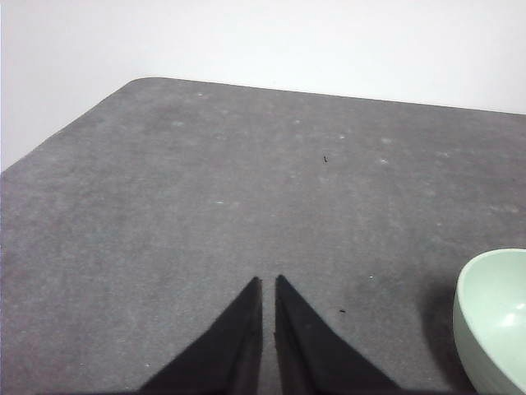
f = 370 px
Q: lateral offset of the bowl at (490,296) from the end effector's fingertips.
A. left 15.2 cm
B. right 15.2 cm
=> B
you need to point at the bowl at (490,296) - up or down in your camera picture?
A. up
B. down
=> B
